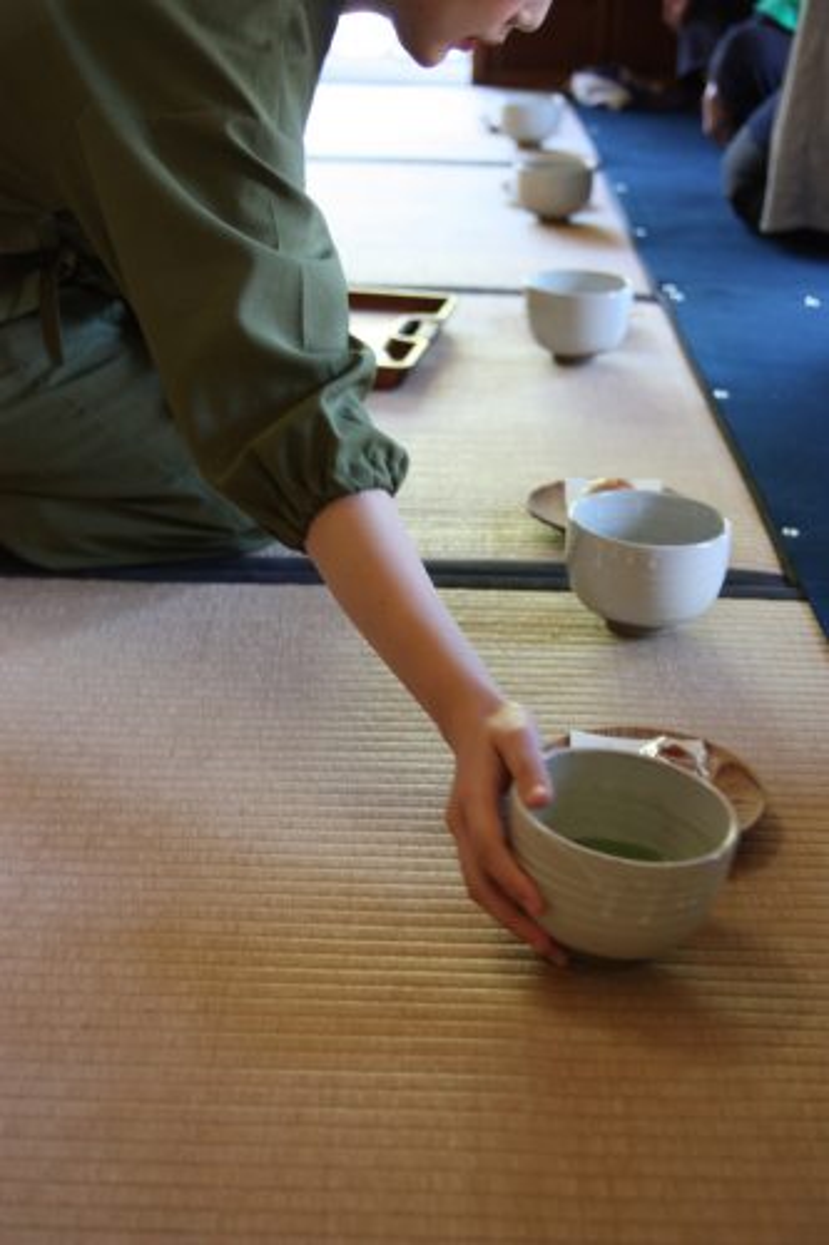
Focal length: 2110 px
In terms of distance to the camera, which is greater: the wooden tray at (x=397, y=327) or the white ceramic cup at (x=623, y=852)? Use a full sentence.

Of the wooden tray at (x=397, y=327) and the white ceramic cup at (x=623, y=852), the more remote from the camera is the wooden tray.

Say the depth of the point at (x=653, y=783). A rough figure will do. Tell me briefly.

From the lens, the point at (x=653, y=783) is about 1.2m away.

Tell me the distance from the viewpoint to the point at (x=708, y=469). A rough figure will do. Tell me briefly.

The point at (x=708, y=469) appears at a camera distance of 1.9m.

In this picture, how far from the camera is the point at (x=521, y=1022)? A rough figure will do. Tell me briefly.

The point at (x=521, y=1022) sits 1.2m from the camera.

How far is the point at (x=810, y=710) from where the picture was taken? A rough figure will do. Tell me briefly.

The point at (x=810, y=710) sits 1.5m from the camera.

Distance of the white ceramic cup at (x=623, y=852) relative to the wooden tray at (x=397, y=327)? A rough figure will do. Use a full sentence.

The Euclidean distance from the wooden tray at (x=397, y=327) to the white ceramic cup at (x=623, y=852) measures 1.1m.

